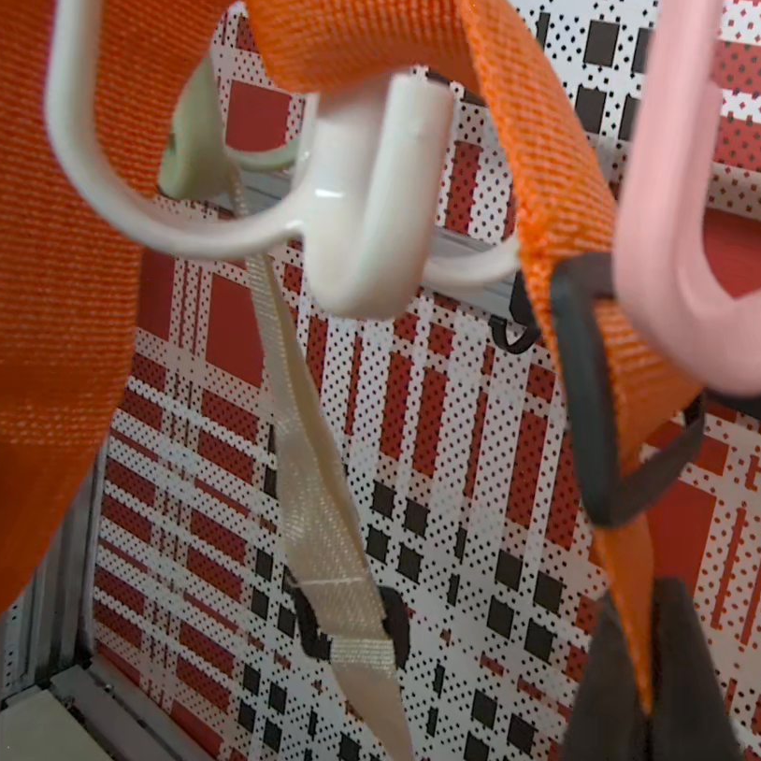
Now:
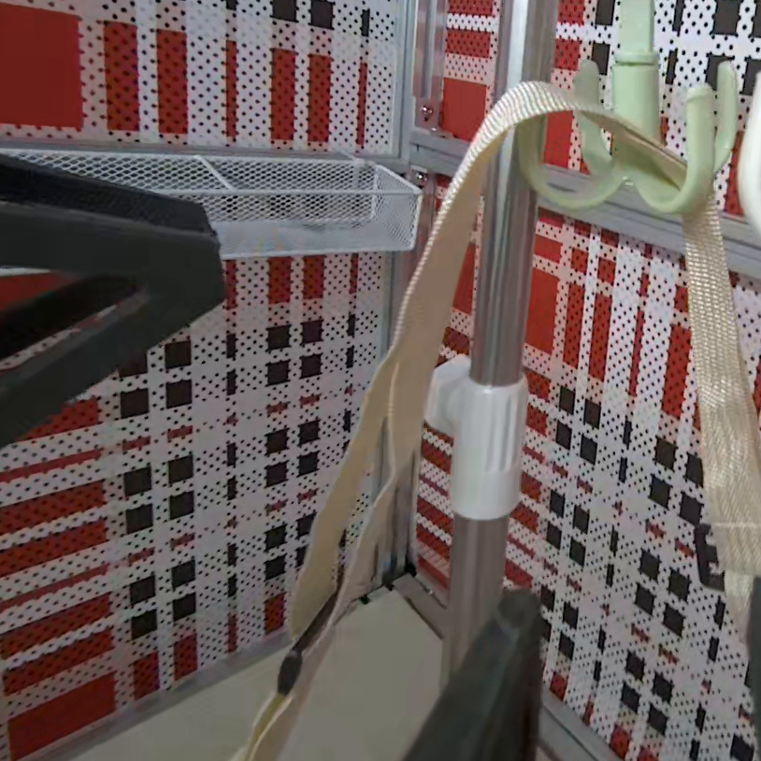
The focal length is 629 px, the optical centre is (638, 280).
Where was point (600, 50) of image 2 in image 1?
hidden
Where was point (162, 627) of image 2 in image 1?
out of view
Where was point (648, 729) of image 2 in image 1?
out of view
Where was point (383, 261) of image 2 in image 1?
hidden
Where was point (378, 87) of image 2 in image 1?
hidden
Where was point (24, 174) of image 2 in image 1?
out of view
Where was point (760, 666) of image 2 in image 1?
on the gripper
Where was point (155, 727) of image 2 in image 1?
out of view
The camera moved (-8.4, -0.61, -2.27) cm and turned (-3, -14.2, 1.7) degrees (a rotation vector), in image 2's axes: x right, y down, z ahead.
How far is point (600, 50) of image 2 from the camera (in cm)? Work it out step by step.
Match in image 1: hidden, so can't triangulate
Depth: about 49.3 cm
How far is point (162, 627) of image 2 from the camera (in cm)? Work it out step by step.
Match in image 1: out of view, so can't triangulate
Depth: about 58.0 cm
